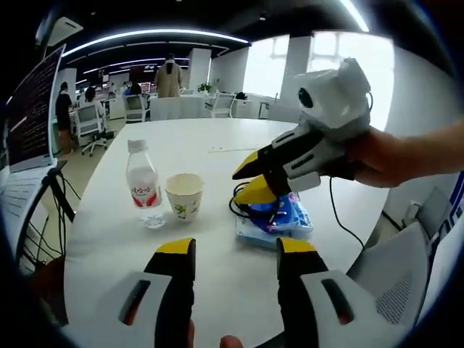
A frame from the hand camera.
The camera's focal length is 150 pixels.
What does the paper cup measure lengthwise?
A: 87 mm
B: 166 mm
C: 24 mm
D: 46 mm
A: 87 mm
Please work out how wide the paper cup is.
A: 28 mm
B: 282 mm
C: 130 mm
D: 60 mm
D: 60 mm
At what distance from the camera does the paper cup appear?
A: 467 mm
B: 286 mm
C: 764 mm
B: 286 mm
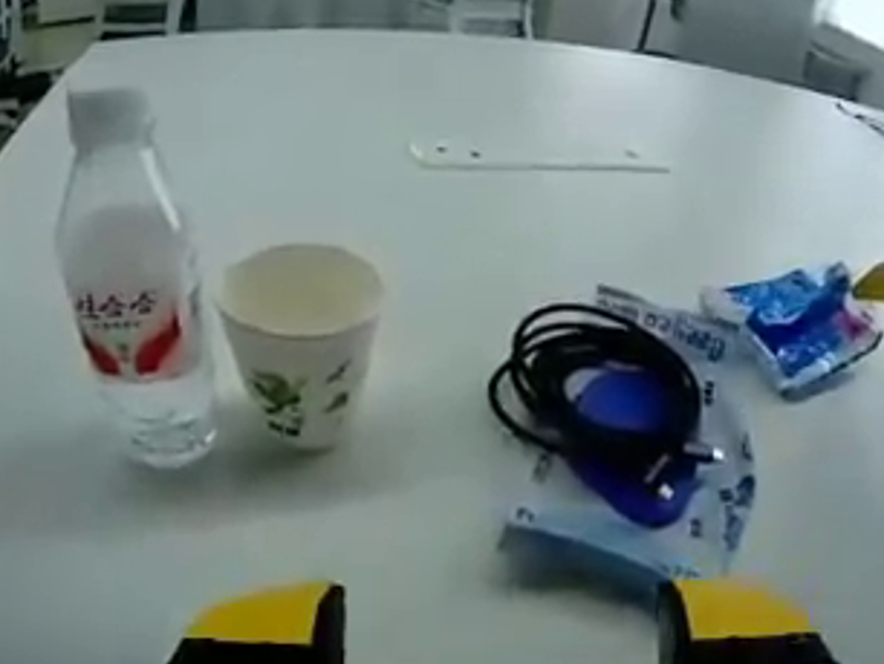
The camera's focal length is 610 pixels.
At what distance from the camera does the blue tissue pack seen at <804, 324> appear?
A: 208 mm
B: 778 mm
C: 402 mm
C: 402 mm
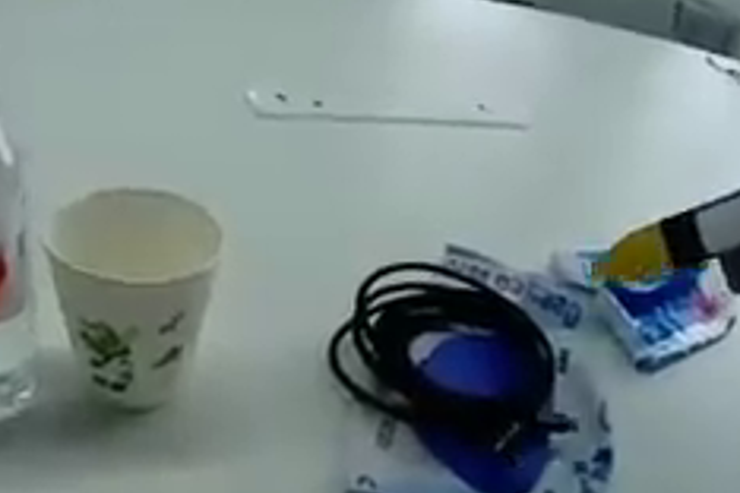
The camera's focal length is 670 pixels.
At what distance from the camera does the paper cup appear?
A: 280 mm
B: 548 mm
A: 280 mm
